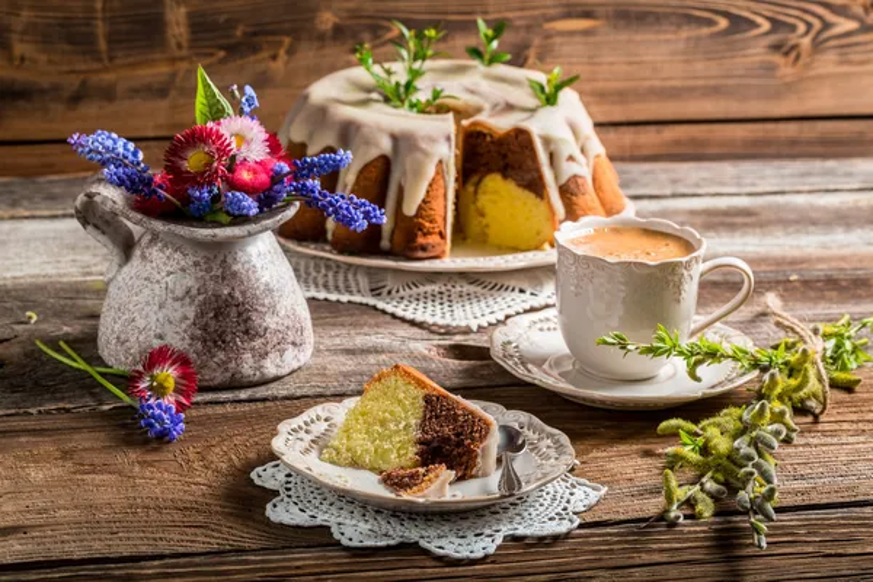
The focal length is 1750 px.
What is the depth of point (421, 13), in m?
1.559
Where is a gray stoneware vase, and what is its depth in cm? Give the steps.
Location: (198, 290)
Opposite edges: (76, 217), (312, 351)
Size in pixels = √((312 − 76)² + (351 − 217)²) = 271 px
Real size ≈ 15.7 cm
Distance from the camera = focal length × real size ÷ size in pixels = 1750 × 15.7 ÷ 271 = 101.4 cm
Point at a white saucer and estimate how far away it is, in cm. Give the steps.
Location: (461, 493)
Opposite edges: (275, 453), (572, 464)
Size in pixels = √((572 − 275)² + (464 − 453)²) = 297 px
Real size ≈ 15.4 cm
Distance from the camera = focal length × real size ÷ size in pixels = 1750 × 15.4 ÷ 297 = 90.7 cm
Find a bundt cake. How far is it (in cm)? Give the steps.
Location: (454, 162)
Opposite edges: (288, 150), (614, 170)
Size in pixels = √((614 − 288)² + (170 − 150)²) = 327 px
Real size ≈ 23.3 cm
Distance from the camera = focal length × real size ÷ size in pixels = 1750 × 23.3 ÷ 327 = 124.7 cm
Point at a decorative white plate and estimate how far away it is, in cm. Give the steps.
Location: (441, 265)
Opposite edges: (287, 248), (633, 213)
Size in pixels = √((633 − 287)² + (248 − 213)²) = 348 px
Real size ≈ 23.9 cm
Distance from the camera = focal length × real size ÷ size in pixels = 1750 × 23.9 ÷ 348 = 120.2 cm
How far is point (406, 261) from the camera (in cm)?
121.2
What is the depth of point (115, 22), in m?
1.515
